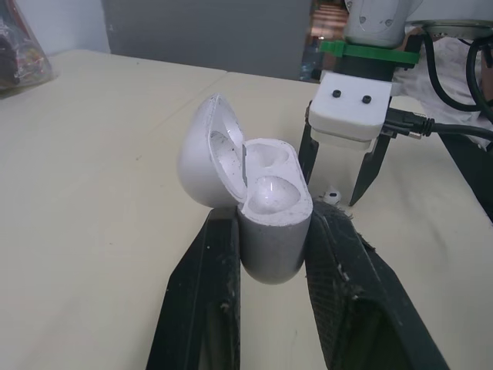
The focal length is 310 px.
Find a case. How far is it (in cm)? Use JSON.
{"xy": [266, 208], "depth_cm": 8.1}
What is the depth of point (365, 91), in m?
0.20
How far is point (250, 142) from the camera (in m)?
0.11
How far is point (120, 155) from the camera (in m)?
0.34
